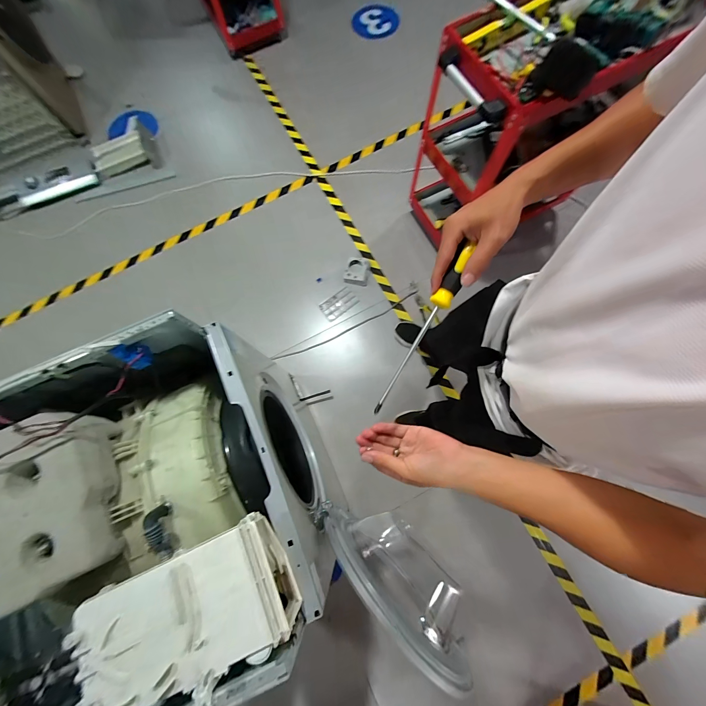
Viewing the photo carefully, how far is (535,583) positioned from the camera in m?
1.18

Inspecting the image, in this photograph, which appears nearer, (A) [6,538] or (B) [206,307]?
(A) [6,538]

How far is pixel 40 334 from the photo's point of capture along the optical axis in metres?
1.37

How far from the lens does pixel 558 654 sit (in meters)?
1.04

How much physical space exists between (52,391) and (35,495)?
8.41 inches

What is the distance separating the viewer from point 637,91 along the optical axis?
11.69 inches

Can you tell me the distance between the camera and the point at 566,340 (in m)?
0.28

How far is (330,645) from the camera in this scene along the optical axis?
43.26 inches

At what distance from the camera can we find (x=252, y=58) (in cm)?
174.7

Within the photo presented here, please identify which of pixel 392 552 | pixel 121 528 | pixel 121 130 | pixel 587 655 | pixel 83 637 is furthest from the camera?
pixel 121 130

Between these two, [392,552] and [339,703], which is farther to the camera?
[339,703]

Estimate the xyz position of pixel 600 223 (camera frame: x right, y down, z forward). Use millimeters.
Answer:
(210, -110, 253)

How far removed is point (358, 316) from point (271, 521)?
95.8 centimetres

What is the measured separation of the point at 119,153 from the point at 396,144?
55.63 inches

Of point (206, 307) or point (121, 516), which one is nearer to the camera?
point (121, 516)

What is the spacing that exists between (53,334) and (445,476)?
1830 millimetres

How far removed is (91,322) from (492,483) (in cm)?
177.8

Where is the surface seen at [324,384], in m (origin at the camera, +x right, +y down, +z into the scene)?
(-0.125, 0.137, 1.287)

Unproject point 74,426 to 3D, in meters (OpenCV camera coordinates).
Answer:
(-0.475, 0.125, 0.508)

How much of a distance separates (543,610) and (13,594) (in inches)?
60.22

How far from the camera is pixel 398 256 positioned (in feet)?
4.65

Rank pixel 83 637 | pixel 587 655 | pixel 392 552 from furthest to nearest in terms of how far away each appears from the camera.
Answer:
pixel 587 655 > pixel 392 552 > pixel 83 637

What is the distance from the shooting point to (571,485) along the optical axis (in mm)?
308
